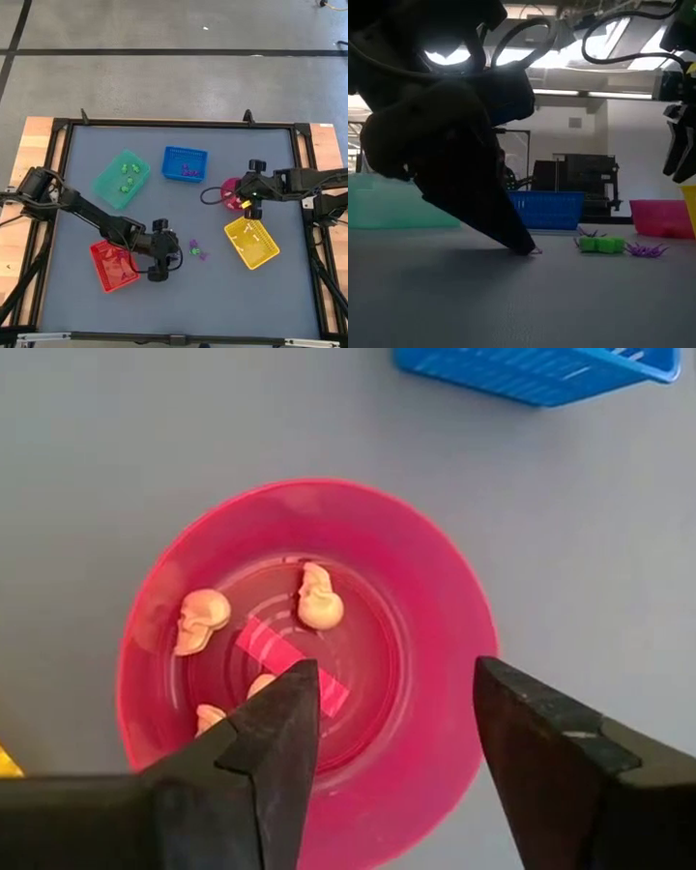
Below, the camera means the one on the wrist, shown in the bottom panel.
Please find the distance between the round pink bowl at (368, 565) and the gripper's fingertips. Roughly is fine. 8 cm
